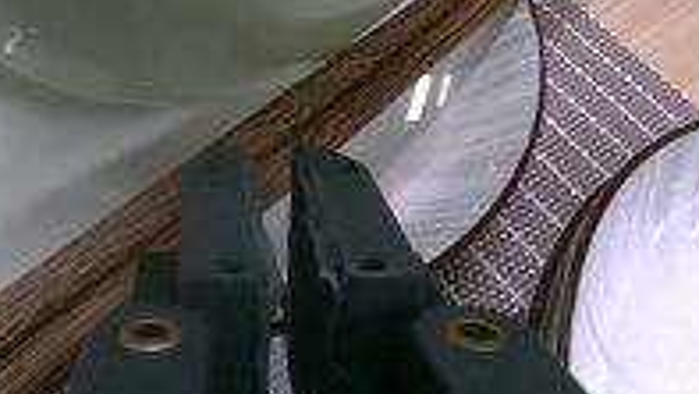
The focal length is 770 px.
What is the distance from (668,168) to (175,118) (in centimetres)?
9.8

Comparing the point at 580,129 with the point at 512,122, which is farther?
the point at 580,129

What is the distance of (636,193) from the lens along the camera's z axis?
0.151 m

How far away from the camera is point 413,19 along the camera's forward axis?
0.153 metres

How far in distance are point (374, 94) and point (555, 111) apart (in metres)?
0.092

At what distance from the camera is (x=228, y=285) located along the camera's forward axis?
0.247 ft

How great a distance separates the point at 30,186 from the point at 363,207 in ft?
0.267

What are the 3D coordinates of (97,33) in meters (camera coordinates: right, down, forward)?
(-0.036, -0.023, 0.105)

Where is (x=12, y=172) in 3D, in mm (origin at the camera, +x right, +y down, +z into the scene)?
(-66, -5, 142)

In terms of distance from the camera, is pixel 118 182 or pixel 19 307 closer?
pixel 19 307

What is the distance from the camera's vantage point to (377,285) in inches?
3.04

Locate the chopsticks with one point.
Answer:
(278, 115)

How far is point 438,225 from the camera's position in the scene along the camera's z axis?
0.141 meters

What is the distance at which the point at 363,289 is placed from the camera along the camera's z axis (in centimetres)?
7.7

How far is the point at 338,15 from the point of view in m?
0.117

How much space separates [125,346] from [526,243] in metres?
0.133

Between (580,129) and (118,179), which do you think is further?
(580,129)

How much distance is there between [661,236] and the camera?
0.165 m
